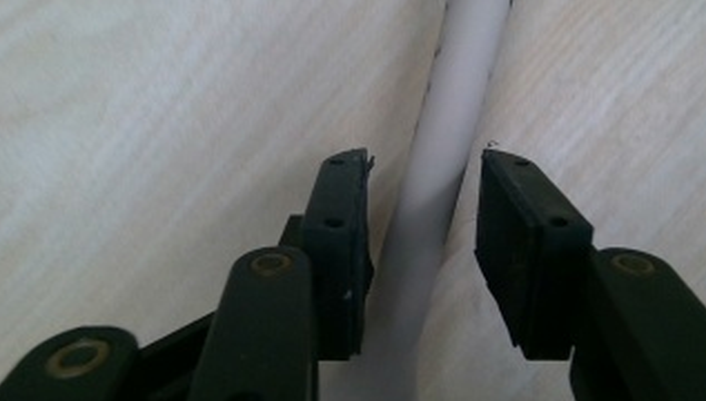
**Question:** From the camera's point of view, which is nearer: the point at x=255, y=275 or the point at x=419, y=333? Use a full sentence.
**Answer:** Looking at the point at x=255, y=275 and the point at x=419, y=333, the camera sits closer to the point at x=255, y=275.

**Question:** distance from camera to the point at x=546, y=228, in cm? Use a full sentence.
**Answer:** Measured from the camera, the point at x=546, y=228 is 7.3 cm away.

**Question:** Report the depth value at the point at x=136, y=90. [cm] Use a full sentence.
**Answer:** Looking through the camera, the point at x=136, y=90 is about 12.2 cm away.

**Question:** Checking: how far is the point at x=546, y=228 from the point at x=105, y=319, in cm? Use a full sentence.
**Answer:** A straight line from the point at x=546, y=228 to the point at x=105, y=319 would be 10.7 cm long.

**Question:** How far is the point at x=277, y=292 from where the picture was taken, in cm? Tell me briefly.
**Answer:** The point at x=277, y=292 sits 6.8 cm from the camera.

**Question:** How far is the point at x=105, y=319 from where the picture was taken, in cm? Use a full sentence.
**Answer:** Seen from the camera, the point at x=105, y=319 lies at a depth of 12.4 cm.

